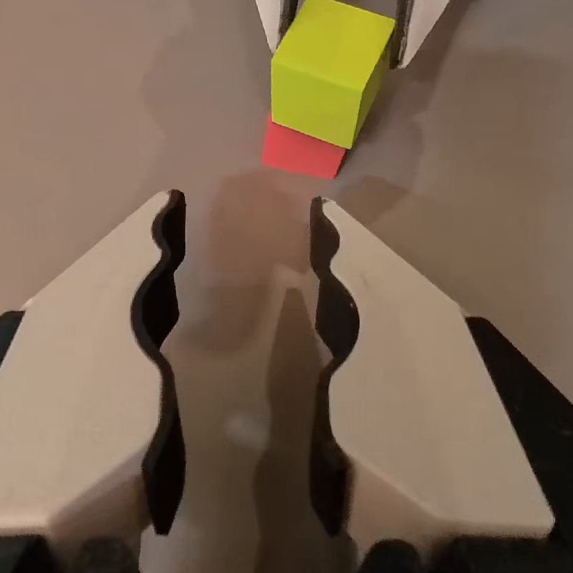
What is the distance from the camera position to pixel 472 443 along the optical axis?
7.5cm

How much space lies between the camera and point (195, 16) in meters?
0.203

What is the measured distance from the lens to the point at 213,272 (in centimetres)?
17.3

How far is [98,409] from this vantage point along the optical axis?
0.076 m

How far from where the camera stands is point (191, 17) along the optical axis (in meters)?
0.203

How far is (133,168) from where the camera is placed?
7.09 inches

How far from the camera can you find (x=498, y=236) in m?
0.191
